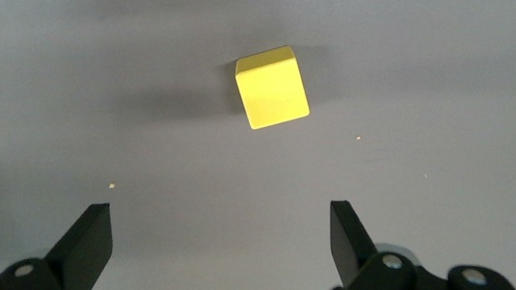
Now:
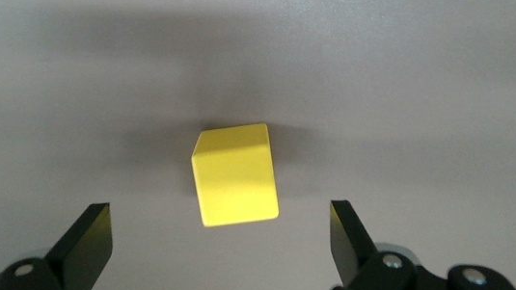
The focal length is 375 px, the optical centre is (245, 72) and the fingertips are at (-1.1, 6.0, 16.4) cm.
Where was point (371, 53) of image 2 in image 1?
out of view
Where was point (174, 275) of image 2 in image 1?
[230, 174]
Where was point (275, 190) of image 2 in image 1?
[304, 93]
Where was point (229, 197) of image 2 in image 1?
[268, 104]
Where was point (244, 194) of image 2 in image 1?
[280, 99]
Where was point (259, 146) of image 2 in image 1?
[288, 60]
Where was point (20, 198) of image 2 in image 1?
[100, 133]
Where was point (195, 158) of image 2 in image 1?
[238, 76]
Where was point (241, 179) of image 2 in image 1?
[276, 88]
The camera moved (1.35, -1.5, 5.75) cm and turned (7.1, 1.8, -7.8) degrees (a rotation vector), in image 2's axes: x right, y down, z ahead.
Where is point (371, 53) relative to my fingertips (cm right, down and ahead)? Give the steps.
Same point in image 1: out of view, so can't triangulate
Estimated depth: about 26.0 cm
Right of the camera = (x - centre x) * depth / focal length = (371 - 245) * 26.0 / 375 = 8.7 cm
Down from the camera = (y - centre y) * depth / focal length = (53 - 72) * 26.0 / 375 = -1.3 cm
From the fingertips = (right, down, depth) - fingertips = (8.7, -1.3, 26.0) - (-1.1, 6.0, 16.4) = (9.8, -7.3, 9.6) cm
Between the fingers? no
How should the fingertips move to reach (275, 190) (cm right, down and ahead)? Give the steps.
Same point in image 1: (304, 93)
Lens distortion: small
With the camera's turn undone = (304, 93) rotated by (-7.1, -1.8, 7.8) degrees = (286, 147)
Disparity in y = 147 - 190 = -43 px
Pixels from centre = 147 - 72 = 75 px
Depth = (focal length * move down - pixels from centre * move ahead) / disparity = (375 * (-1.5) - 75 * 5.75) / (-43) = (-562.5 - 431.25) / (-43) = -993.75 / (-43) = 23.1 cm
Right of the camera = (x - centre x) * depth / focal length = (275 - 245) * 23.1 / 375 = 1.8 cm
Down from the camera = (y - centre y) * depth / focal length = (190 - 72) * 23.1 / 375 = 7.3 cm
From the fingertips = (right, down, depth) - fingertips = (1.8, 7.3, 23.1) - (-1.1, 6.0, 16.4) = (2.9, 1.3, 6.7) cm
Between the fingers? no
